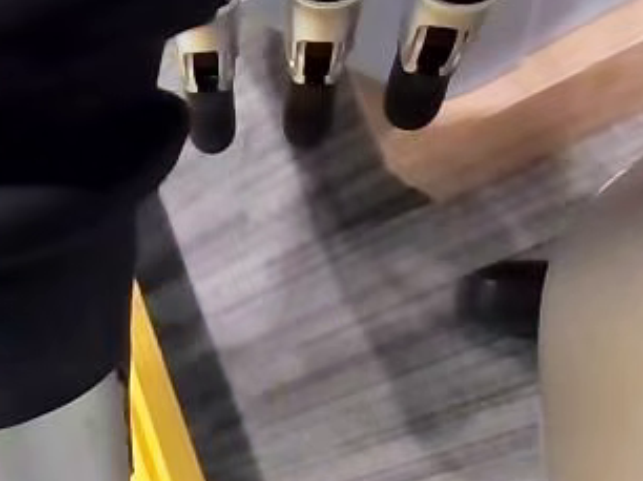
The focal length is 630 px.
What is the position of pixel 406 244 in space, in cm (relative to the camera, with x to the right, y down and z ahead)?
(8.1, 0.4, 65.2)

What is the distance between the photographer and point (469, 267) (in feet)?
2.078

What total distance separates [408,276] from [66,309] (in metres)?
0.602

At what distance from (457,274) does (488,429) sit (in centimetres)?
14.7

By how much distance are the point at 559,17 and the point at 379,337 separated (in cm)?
34.2

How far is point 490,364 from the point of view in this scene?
62.1 centimetres

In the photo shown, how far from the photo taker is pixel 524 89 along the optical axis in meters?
0.453

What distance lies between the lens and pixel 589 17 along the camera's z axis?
419mm

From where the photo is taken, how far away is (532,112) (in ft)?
1.619

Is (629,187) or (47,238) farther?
(629,187)

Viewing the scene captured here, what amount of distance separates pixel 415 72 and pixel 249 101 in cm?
55.5

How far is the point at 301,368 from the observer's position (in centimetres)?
67.9

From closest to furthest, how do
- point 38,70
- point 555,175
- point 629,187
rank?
1. point 38,70
2. point 629,187
3. point 555,175

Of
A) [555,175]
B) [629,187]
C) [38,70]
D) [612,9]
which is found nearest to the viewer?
[38,70]

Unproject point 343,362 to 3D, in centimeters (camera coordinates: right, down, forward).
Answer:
(2.2, 12.5, 66.5)

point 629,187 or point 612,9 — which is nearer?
point 629,187

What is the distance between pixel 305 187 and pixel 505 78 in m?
0.278

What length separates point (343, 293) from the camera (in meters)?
0.669

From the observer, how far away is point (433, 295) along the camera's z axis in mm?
642

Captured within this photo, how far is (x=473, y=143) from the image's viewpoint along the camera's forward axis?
504 mm

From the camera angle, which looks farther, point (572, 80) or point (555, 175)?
point (555, 175)

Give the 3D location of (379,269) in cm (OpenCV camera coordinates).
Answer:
(5.6, 3.0, 65.9)
